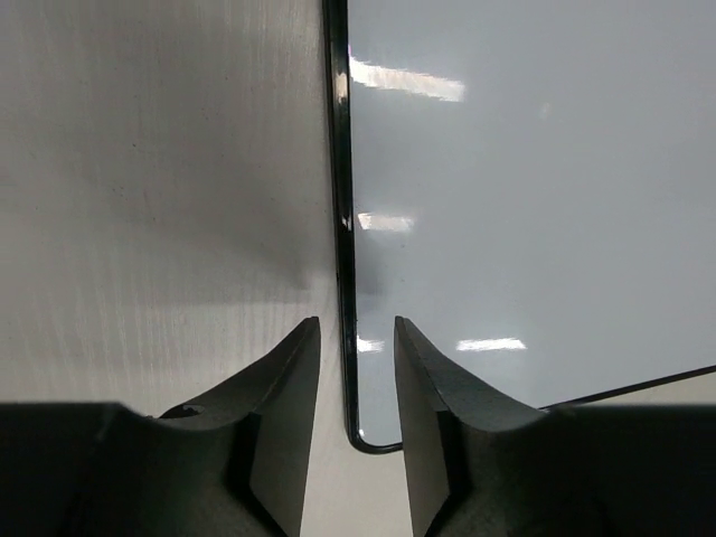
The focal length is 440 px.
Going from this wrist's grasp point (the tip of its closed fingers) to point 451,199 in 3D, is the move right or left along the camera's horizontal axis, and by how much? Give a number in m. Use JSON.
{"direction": "right", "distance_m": 0.033}

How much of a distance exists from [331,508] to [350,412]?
0.08 meters

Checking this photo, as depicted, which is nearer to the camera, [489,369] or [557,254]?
[557,254]

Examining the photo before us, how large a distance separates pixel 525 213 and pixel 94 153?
140 mm

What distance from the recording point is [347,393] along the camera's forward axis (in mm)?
189

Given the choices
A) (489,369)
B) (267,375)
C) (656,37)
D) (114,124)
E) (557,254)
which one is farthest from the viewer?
(489,369)

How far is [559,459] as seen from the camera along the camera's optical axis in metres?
0.04

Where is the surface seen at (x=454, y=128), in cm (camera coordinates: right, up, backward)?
(3.0, 4.7, -13.9)

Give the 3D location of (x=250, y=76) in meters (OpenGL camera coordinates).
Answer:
(-0.030, 0.053, -0.117)

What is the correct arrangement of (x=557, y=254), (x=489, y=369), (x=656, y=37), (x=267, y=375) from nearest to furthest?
(x=267, y=375) < (x=656, y=37) < (x=557, y=254) < (x=489, y=369)

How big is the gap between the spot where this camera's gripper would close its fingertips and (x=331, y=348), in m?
0.03

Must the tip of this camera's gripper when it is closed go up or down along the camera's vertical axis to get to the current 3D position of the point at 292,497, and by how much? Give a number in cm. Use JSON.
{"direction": "down", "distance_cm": 3.6}

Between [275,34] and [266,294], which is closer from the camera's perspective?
[275,34]

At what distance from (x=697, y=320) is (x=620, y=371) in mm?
46

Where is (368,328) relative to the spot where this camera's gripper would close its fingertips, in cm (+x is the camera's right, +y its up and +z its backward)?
(0.5, -0.4, -2.4)

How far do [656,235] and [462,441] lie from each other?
171 mm

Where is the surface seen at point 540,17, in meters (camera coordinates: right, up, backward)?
(0.053, 0.076, -0.127)

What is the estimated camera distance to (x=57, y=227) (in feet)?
0.41

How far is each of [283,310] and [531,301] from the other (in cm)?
10.5

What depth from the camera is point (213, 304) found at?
15.1cm

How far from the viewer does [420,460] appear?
0.338ft

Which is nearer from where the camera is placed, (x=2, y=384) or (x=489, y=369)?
(x=2, y=384)

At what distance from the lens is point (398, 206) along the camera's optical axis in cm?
14.8

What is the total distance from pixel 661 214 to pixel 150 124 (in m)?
0.19

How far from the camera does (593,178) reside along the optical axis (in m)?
0.16

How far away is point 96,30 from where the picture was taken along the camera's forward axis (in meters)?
0.10

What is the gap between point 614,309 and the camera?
20.4 centimetres
